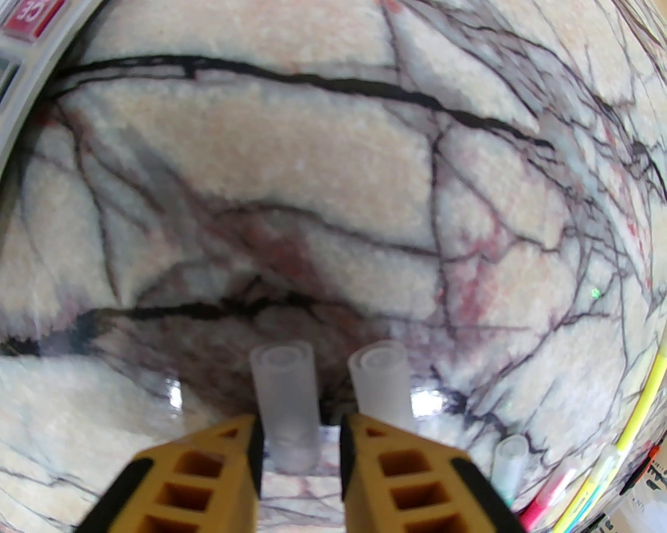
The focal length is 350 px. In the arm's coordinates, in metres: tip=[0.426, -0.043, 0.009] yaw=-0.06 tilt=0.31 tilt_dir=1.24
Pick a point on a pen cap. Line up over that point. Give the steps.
Pen cap: at (283, 369)
Where the gripper would land: (284, 416)
Gap right in the picture ~ 0.000 m
Gap up in the picture ~ 0.021 m
Picture right, in the arm's axes = (cos(yaw), sin(yaw)) = (cos(-0.06), sin(-0.06)) = (0.998, -0.060)
Picture up, in the arm's axes = (-sin(yaw), cos(yaw)) = (0.060, 0.998)
Move = gap right * picture right + gap up * picture up = 0.000 * (0.998, -0.060) + 0.021 * (0.060, 0.998) = (0.001, 0.021) m
Goal = tip + move = (0.426, -0.043) + (0.001, 0.021) = (0.427, -0.022) m
Distance to move = sqrt(0.001**2 + 0.021**2) = 0.021 m
Already lined up (within 0.02 m)? 0.021 >= 0.02, so no
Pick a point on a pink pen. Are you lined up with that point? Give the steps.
Pink pen: at (545, 493)
Where the gripper would land: (284, 416)
Gap right in the picture ~ 0.162 m
Gap up in the picture ~ -0.108 m
Picture right, in the arm's axes = (cos(yaw), sin(yaw)) = (cos(-0.06), sin(-0.06)) = (0.998, -0.060)
Picture up, in the arm's axes = (-sin(yaw), cos(yaw)) = (0.060, 0.998)
Move = gap right * picture right + gap up * picture up = 0.162 * (0.998, -0.060) + (-0.108) * (0.060, 0.998) = (0.155, -0.118) m
Goal = tip + move = (0.426, -0.043) + (0.155, -0.118) = (0.581, -0.161) m
Distance to move = sqrt(0.155**2 + (-0.118)**2) = 0.195 m
Lined up (within 0.02 m)? 0.195 >= 0.02, so no
